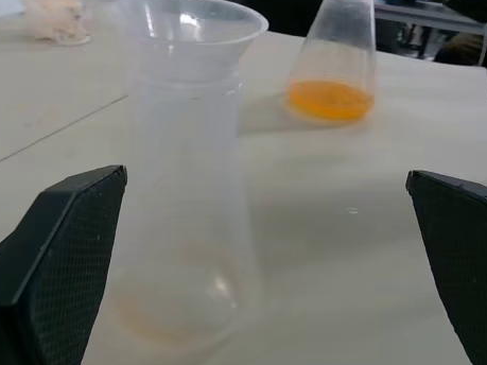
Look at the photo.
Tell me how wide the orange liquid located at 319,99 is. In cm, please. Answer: Roughly 4.1 centimeters.
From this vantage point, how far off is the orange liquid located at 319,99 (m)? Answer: It's about 0.437 meters away.
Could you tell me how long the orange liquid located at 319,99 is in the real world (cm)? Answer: around 9.0 centimeters
